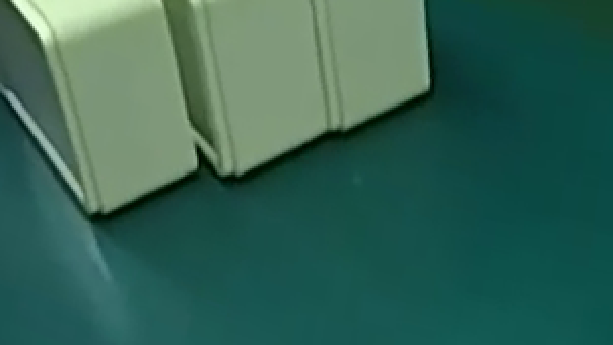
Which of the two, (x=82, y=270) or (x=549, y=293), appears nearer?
(x=549, y=293)

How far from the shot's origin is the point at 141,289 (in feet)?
2.04

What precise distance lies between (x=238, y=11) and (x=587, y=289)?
18.2 cm

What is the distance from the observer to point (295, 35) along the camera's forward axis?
0.61m

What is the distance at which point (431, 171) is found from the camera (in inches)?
24.47

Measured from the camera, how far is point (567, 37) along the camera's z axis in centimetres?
71.0

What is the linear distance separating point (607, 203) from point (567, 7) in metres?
0.19

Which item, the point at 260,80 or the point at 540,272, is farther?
the point at 260,80

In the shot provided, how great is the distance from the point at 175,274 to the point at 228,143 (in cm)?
6.3

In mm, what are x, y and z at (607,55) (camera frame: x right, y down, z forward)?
(146, -57, 686)

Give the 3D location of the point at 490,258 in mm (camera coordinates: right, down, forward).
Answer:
(74, 35, 570)

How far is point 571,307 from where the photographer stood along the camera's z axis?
0.55 m

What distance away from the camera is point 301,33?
60.9 cm

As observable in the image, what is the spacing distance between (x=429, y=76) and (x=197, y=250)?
136 mm

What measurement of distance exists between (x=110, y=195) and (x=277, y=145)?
0.08 m

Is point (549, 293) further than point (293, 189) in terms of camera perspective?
No

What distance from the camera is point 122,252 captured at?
25.01 inches

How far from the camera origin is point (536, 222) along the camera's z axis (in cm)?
58.2

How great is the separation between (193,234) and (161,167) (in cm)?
3.4

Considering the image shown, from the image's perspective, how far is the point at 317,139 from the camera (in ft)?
2.13

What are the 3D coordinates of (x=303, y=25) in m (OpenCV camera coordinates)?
(-0.001, -0.063, 0.607)
